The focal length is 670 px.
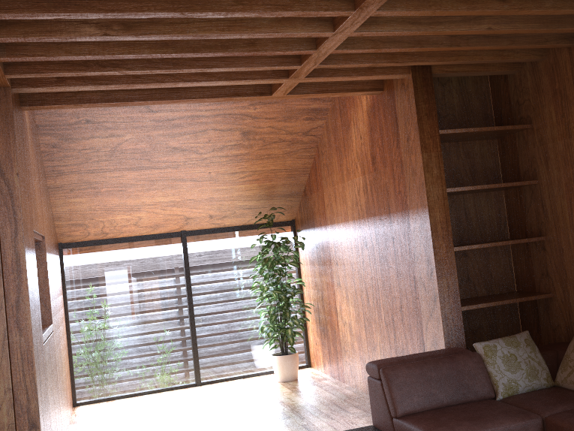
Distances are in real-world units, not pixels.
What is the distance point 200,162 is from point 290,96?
1656 millimetres

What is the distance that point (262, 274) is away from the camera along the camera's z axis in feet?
21.7

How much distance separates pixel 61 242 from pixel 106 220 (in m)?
0.53

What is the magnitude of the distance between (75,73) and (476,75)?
2.60 meters

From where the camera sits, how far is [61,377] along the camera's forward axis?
521cm

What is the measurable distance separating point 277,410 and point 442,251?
2.02 m

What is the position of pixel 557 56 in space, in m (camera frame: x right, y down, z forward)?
(1.69, -1.00, 4.14)

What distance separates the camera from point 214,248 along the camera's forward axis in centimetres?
685

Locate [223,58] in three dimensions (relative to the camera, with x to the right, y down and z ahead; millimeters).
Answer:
(-347, -862, 3657)

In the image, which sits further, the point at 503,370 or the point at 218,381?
the point at 218,381

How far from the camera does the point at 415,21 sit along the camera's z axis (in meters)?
3.36

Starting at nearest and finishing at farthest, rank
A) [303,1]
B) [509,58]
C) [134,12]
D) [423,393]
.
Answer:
1. [134,12]
2. [303,1]
3. [423,393]
4. [509,58]

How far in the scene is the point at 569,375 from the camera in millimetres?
3692

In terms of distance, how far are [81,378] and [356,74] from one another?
4.11 metres

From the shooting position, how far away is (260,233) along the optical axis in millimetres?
6527

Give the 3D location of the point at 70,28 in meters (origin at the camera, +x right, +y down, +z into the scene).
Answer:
(-0.95, -0.82, 2.90)

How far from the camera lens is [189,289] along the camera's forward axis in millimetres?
6720

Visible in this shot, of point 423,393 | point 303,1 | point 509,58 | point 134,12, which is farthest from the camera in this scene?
point 509,58

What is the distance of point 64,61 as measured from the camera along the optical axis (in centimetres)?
343

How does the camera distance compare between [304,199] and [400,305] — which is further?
[304,199]

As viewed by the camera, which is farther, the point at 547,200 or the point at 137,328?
the point at 137,328

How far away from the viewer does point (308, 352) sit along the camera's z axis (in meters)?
7.00

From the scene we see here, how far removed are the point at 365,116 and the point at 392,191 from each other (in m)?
0.68
